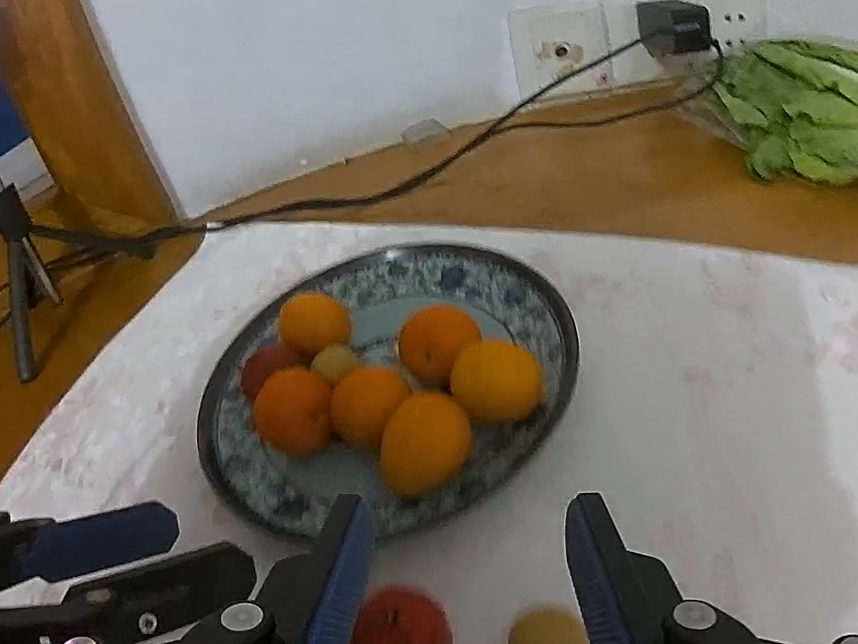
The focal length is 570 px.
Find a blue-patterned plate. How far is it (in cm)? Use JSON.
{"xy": [284, 494], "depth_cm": 21.9}
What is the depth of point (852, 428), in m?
0.191
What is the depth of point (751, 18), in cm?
43.9
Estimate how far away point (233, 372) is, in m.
0.269
